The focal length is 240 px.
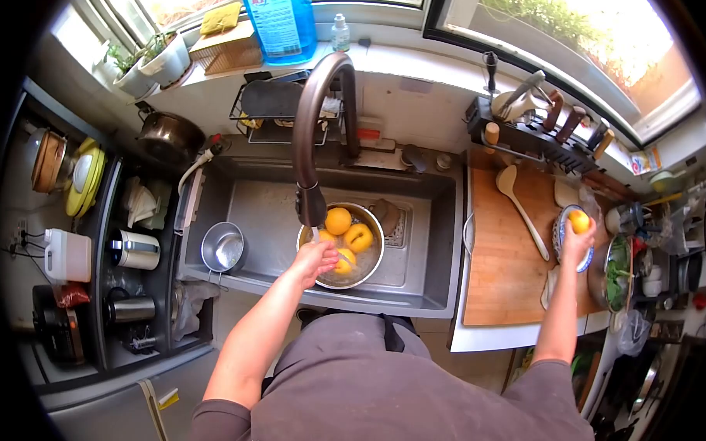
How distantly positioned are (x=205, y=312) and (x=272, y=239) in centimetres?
90.5

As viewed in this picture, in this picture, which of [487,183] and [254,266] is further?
[254,266]

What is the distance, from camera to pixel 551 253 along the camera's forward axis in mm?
507

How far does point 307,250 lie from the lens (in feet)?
1.54

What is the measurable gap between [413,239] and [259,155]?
0.55m

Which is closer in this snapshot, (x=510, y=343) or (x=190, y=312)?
(x=510, y=343)

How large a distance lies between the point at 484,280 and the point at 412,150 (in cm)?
37.6

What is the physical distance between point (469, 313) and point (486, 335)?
92 mm

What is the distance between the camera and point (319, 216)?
374 mm

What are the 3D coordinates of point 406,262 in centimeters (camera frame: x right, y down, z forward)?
(17.7, 13.7, 76.5)

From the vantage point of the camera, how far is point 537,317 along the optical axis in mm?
488

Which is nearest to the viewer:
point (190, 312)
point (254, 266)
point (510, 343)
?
point (510, 343)

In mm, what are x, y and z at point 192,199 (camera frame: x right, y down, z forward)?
(-494, -67, 613)

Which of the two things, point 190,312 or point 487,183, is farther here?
point 190,312

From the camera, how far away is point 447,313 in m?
0.54

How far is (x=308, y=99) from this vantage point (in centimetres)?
23.3

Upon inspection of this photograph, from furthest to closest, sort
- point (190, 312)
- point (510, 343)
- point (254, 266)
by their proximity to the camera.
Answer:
point (190, 312), point (254, 266), point (510, 343)

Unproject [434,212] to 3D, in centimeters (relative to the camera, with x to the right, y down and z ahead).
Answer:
(27.4, -2.9, 77.1)

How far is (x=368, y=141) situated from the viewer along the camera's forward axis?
1.924ft

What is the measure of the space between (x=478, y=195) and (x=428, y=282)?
31.5cm

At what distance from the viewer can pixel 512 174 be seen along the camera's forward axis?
53.0 cm

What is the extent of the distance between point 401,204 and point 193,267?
0.70 m

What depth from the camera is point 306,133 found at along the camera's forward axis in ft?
0.81
